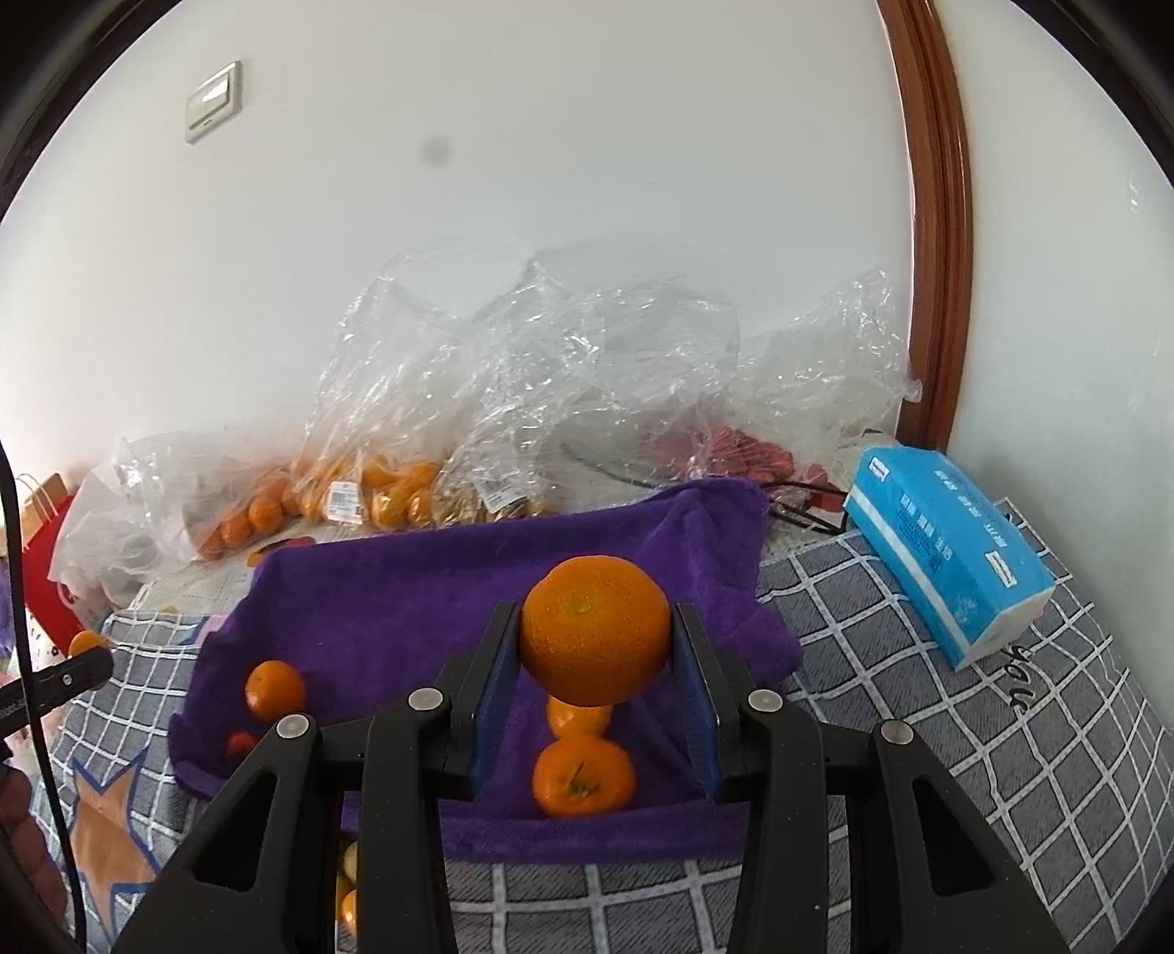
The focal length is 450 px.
Would the oval orange fruit near <593, 641> turn out too wide for fingers spreading to 22 mm? Return a boolean. Answer: True
Given that the blue tissue pack won't move, must the oval orange fruit near <593, 641> go left or right to reach it? Answer: Right
If someone dragged the blue tissue pack to the oval orange fruit near <593, 641>, would that drag bring the object closer to the camera or farther from it? Answer: Closer
